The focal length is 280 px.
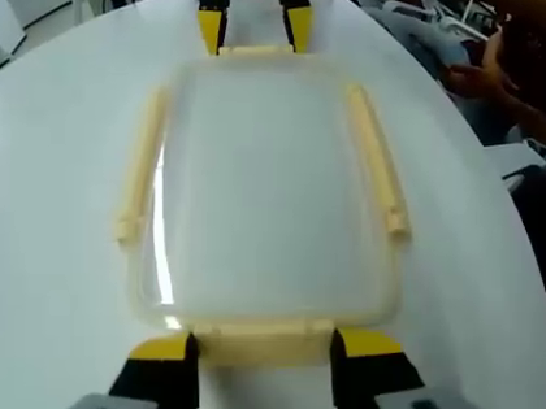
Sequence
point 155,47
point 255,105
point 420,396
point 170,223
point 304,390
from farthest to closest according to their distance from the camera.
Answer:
point 155,47 → point 255,105 → point 170,223 → point 304,390 → point 420,396

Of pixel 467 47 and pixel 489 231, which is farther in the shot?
pixel 467 47

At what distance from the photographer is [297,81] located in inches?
7.82

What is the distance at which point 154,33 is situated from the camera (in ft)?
0.806

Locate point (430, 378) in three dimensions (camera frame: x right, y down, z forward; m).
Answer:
(0.087, 0.094, 0.107)

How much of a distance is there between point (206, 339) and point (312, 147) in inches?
4.96

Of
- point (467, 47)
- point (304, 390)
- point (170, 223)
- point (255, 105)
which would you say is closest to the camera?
point (304, 390)

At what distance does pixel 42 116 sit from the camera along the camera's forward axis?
0.191m

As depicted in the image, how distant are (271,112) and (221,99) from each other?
0.128ft

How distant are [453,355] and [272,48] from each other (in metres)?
0.265

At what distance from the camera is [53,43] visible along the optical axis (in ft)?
0.898

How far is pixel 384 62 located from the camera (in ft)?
0.719

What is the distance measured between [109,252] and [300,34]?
21.3cm

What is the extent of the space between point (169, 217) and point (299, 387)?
114 mm

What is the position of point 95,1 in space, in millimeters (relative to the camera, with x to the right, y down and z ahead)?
(-1401, -1646, 1386)

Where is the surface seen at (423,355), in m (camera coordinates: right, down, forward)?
(0.081, 0.080, 0.114)

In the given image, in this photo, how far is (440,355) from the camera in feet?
0.371

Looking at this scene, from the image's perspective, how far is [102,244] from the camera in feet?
0.453

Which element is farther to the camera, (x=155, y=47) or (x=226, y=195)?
(x=155, y=47)

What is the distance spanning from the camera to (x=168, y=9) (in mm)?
278

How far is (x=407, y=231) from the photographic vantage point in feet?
0.477

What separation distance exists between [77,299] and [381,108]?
24.5 centimetres

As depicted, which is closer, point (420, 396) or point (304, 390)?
point (420, 396)
